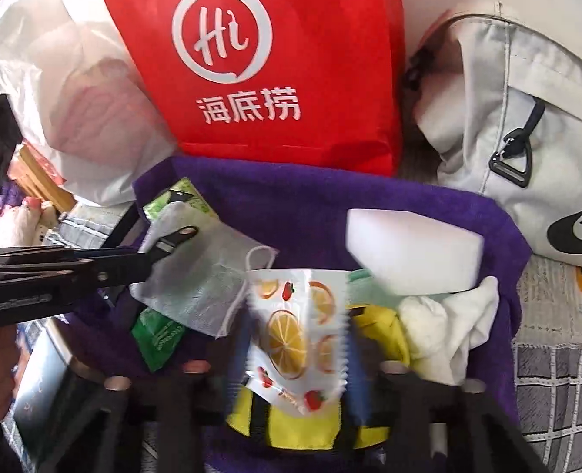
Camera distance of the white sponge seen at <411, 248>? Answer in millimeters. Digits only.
109
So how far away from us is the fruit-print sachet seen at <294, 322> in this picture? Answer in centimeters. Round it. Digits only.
10
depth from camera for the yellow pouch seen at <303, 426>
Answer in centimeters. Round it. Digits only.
11
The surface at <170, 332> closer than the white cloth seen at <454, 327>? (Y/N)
N.
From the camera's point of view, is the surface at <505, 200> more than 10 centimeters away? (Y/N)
Y.
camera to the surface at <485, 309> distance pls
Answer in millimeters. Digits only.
108
